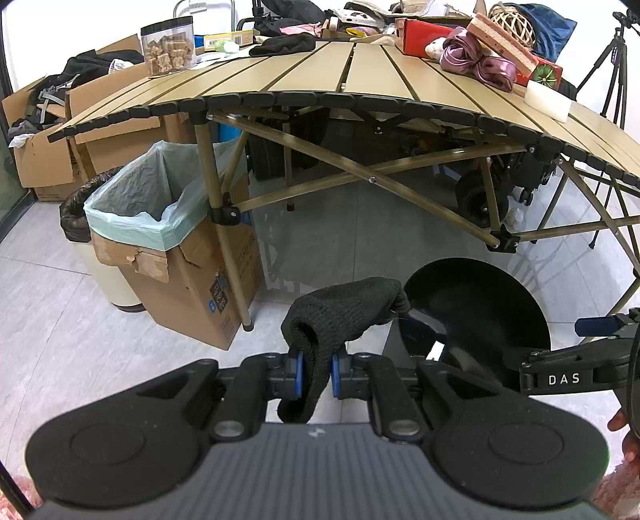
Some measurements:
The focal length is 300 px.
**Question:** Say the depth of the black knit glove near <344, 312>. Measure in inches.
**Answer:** 5.0

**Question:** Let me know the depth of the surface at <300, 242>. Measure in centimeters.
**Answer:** 81.4

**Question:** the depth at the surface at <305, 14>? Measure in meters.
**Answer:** 0.785

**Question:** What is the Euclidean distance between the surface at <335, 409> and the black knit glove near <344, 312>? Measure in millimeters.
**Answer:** 455

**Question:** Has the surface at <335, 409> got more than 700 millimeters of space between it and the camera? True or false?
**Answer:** False.

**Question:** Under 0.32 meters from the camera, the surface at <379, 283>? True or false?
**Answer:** True.

